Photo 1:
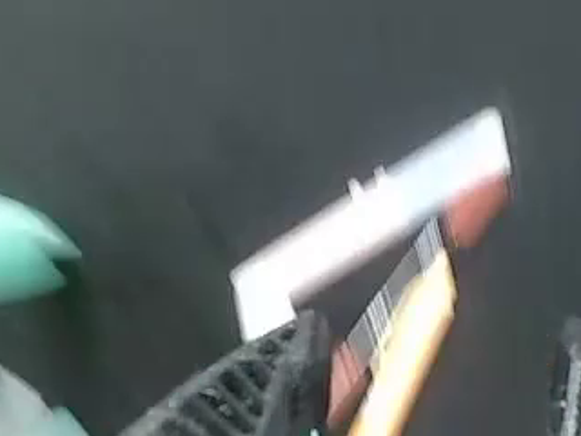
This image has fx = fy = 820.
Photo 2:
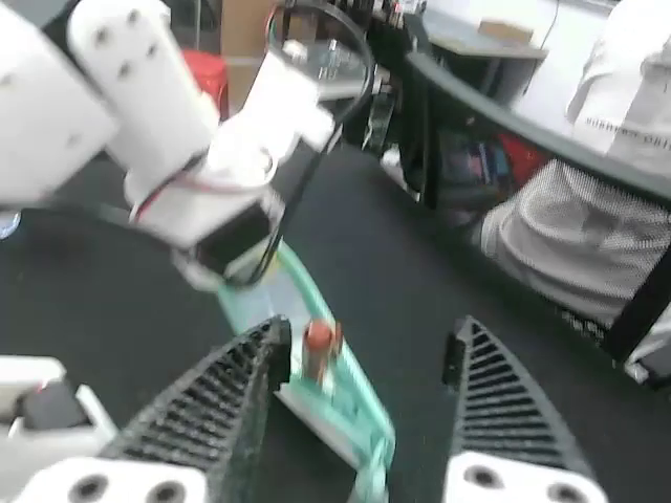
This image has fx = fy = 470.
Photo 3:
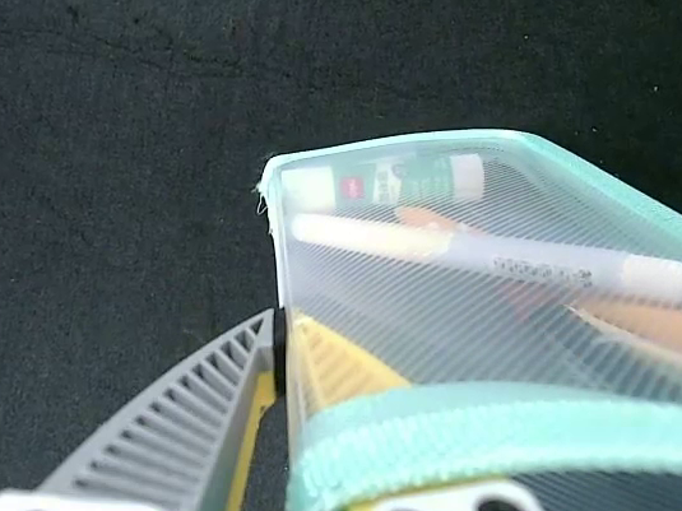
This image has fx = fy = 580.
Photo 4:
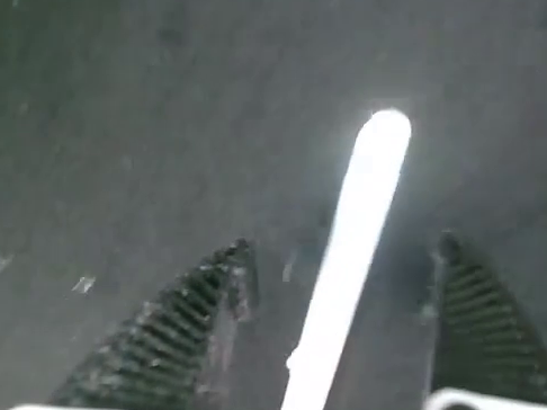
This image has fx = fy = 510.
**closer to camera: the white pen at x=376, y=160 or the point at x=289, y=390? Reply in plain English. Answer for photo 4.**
The white pen at x=376, y=160 is in front.

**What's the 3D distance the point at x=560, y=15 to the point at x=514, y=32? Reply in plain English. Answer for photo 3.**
Approximately 0.021 m.

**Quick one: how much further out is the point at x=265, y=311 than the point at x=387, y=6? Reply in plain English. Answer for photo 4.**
Estimated 0.043 m.

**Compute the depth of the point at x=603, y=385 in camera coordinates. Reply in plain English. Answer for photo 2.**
Maybe 0.474 m.

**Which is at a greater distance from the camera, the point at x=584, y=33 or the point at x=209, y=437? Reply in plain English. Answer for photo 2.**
The point at x=584, y=33, I'd say.

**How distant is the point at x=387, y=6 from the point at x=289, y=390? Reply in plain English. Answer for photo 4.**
Around 0.130 m.

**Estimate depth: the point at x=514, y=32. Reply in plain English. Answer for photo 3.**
Looks like 0.259 m.

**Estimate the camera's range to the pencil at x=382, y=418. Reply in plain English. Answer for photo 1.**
It's roughly 0.327 m from the lens.

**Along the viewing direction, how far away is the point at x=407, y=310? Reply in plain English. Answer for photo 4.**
It's 0.166 m away.

